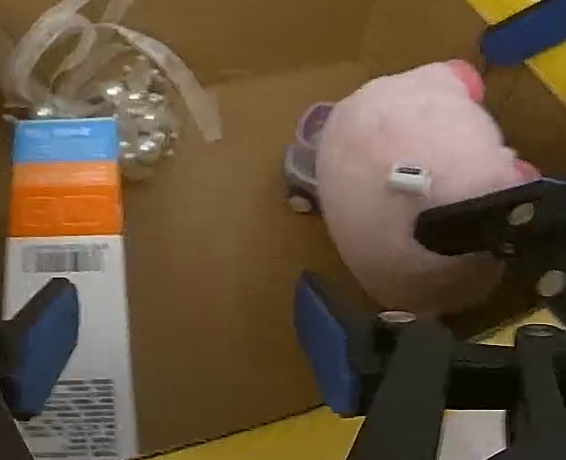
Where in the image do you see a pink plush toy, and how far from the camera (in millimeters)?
(411,176), 201 millimeters

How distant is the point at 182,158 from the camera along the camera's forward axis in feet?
1.02

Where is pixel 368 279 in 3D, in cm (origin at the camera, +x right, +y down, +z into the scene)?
(2.9, 1.7, 22.3)

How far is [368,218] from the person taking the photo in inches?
8.45

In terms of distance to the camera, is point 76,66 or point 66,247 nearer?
point 66,247

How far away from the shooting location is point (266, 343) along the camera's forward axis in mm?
265

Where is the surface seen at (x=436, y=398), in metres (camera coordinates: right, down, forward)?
(0.020, 0.022, 0.083)

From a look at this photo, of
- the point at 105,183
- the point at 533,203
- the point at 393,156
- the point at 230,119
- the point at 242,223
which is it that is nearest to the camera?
the point at 533,203

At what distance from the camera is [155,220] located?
0.949 feet

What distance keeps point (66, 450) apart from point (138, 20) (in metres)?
0.19

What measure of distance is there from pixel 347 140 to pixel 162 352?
10.9 centimetres

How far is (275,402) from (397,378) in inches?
6.76

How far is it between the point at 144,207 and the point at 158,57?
0.07 meters

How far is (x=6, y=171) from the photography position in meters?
0.28

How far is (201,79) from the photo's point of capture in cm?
32.9

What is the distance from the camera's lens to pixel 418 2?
0.31 metres

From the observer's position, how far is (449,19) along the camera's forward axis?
11.56 inches

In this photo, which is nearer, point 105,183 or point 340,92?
point 105,183

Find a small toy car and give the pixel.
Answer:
(302, 163)
